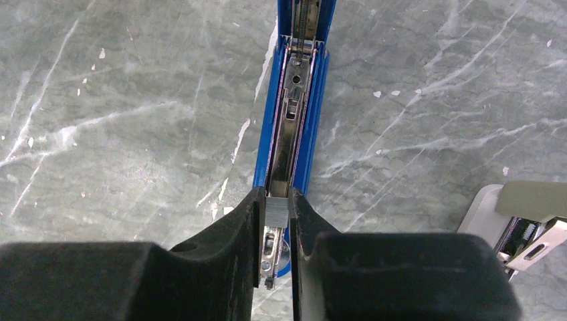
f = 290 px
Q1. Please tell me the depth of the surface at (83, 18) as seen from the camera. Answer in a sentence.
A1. In camera coordinates, the surface at (83, 18) has a depth of 17.9 cm.

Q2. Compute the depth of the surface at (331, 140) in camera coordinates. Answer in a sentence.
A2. The surface at (331, 140) lies at roughly 18.3 cm from the camera.

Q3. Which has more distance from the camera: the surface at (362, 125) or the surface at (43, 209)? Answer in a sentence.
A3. Checking the surface at (43, 209) against the surface at (362, 125), the farther from the camera turns out to be the surface at (43, 209).

